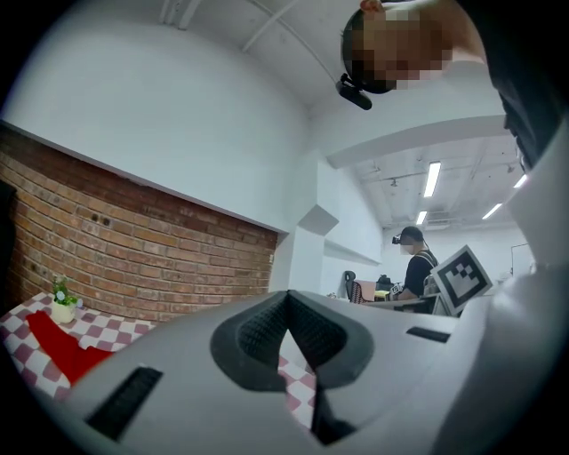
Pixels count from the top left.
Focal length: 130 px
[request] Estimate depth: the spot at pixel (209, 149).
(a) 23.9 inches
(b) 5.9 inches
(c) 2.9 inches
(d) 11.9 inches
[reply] (a)
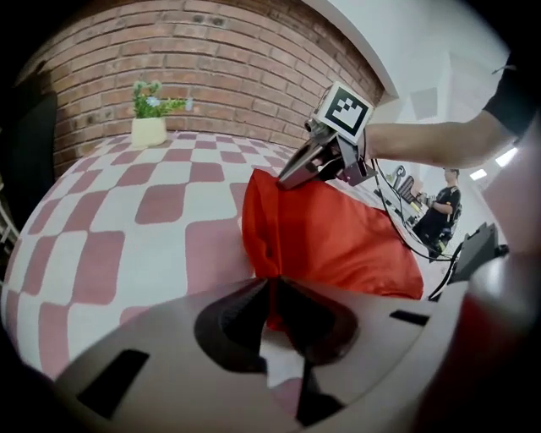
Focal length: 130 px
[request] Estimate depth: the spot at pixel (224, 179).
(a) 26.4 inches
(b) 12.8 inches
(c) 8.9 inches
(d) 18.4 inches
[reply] (c)
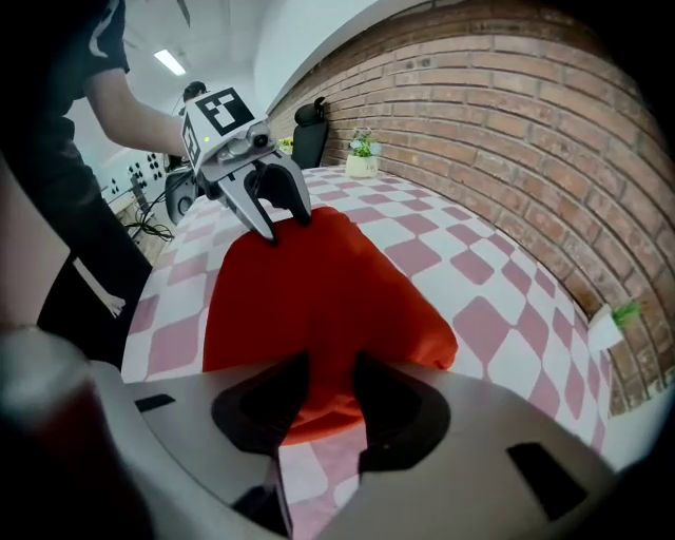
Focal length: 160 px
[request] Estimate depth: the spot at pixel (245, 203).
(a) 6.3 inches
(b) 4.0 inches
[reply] (a)
